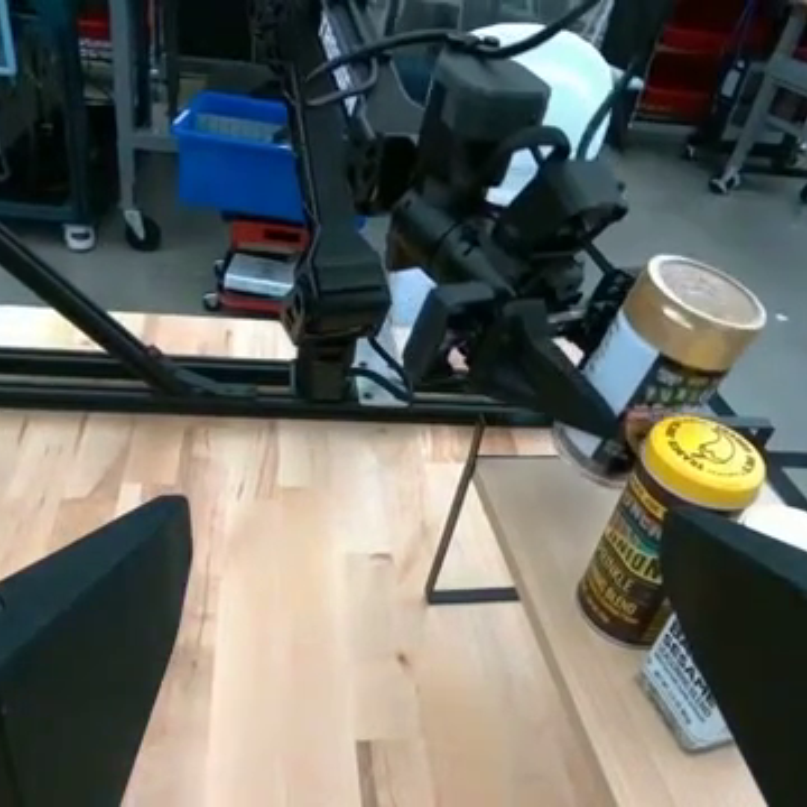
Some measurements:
**how far is the lid at (705, 462) in front of gripper along the direction its pointing
[inches]**
7.1

**Say whether the arm needs to shift left or right to align with the lid at (705, 462).**
right

